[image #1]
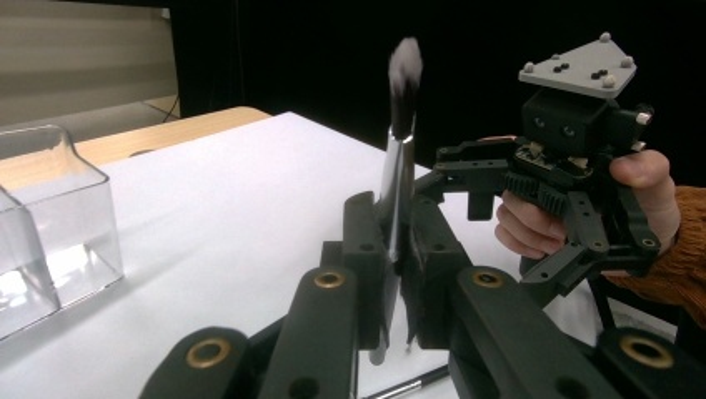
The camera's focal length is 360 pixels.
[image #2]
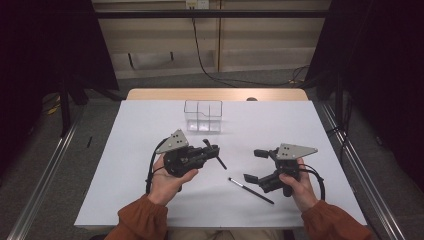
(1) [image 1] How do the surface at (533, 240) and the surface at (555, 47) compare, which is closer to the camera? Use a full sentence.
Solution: Of the surface at (533, 240) and the surface at (555, 47), the camera is closer to the surface at (533, 240).
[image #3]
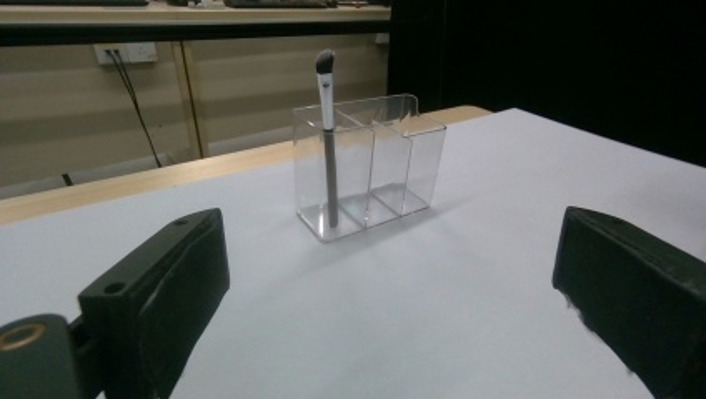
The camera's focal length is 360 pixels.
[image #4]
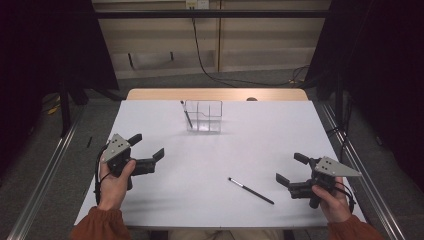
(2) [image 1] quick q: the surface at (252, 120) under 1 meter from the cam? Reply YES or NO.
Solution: YES
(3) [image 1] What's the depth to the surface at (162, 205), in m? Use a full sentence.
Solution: The distance between the lens and the surface at (162, 205) is 0.346 meters.
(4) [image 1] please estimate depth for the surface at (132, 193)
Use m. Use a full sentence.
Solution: As far as I can tell, the surface at (132, 193) is 0.352 meters from the camera.
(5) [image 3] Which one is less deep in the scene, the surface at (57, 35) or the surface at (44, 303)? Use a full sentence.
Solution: Of the surface at (44, 303) and the surface at (57, 35), the one nearer the lens is the surface at (44, 303).
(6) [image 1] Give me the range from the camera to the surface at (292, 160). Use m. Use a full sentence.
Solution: The z-distance from the camera to the surface at (292, 160) is 0.480 meters.
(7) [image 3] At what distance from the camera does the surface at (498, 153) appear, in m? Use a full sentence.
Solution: The distance between the camera and the surface at (498, 153) comes out to 0.492 meters.
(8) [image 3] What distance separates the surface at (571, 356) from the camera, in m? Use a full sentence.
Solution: The distance from the camera to the surface at (571, 356) is 0.225 meters.
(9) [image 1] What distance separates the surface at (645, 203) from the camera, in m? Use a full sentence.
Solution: From the lens, the surface at (645, 203) is about 0.215 meters away.
